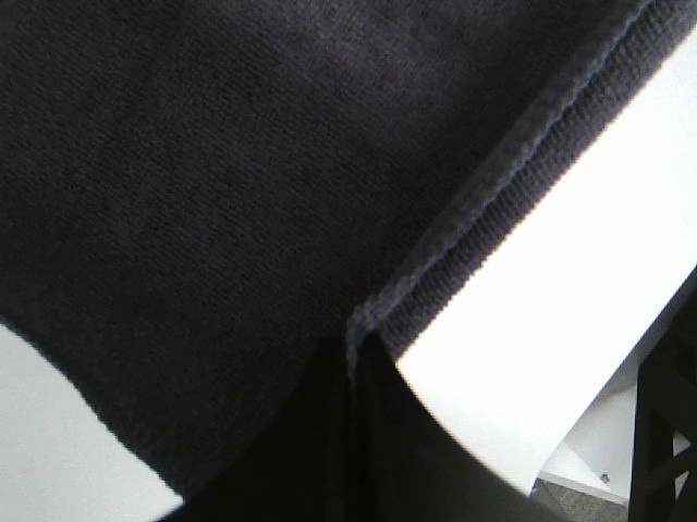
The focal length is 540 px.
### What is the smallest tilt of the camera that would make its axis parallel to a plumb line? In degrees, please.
29 degrees

